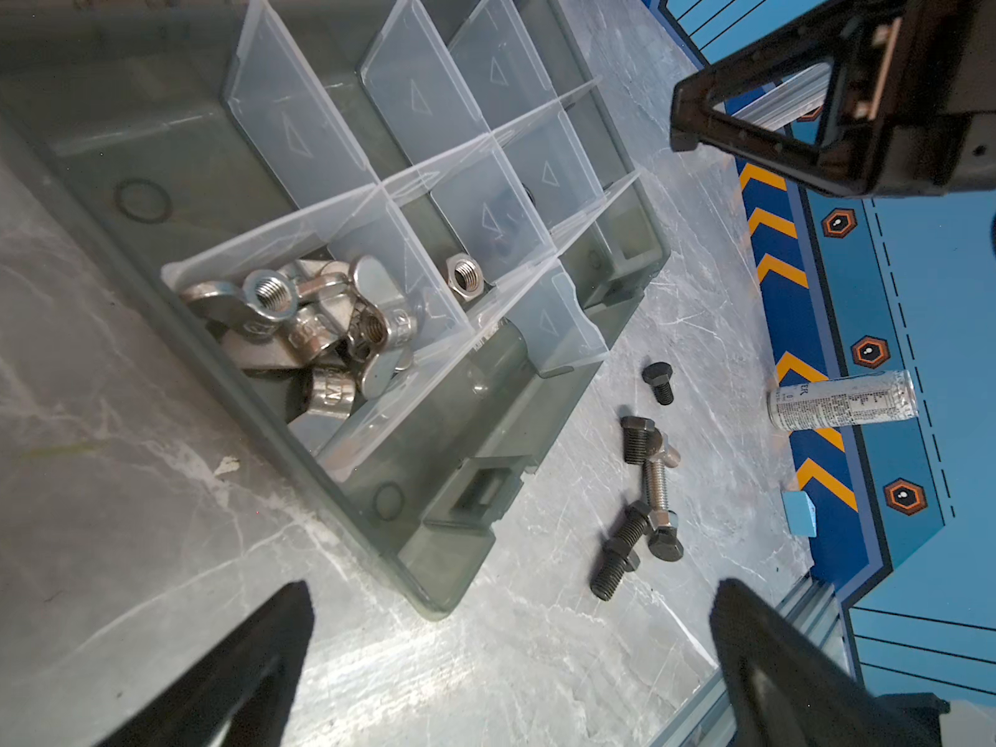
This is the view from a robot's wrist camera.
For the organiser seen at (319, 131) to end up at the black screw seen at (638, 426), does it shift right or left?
Right.
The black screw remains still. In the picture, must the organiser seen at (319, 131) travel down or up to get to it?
Down.
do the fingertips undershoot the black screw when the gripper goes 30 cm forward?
Nope.
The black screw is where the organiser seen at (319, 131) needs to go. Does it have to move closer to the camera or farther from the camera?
Farther.
